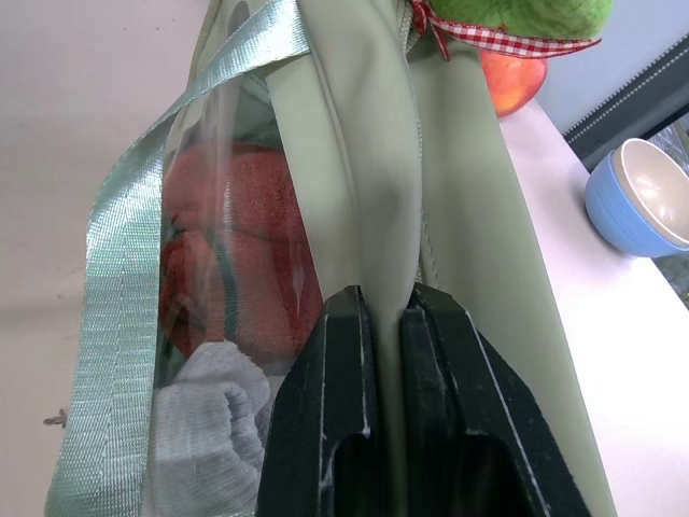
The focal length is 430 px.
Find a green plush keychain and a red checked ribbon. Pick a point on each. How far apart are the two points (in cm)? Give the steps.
Green plush keychain: at (539, 18), depth ~ 12.2 cm
Red checked ribbon: at (479, 37), depth ~ 13.0 cm
Offset in the image plane ~ 1.5 cm
Depth offset = 13.0 - 12.2 = 0.8 cm
Distance = sqrt(offset in the image plane**2 + depth offset**2) = sqrt(1.5**2 + 0.8**2) = 1.7 cm
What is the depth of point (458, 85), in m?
0.125
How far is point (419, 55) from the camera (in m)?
0.130
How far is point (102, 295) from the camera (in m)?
0.122
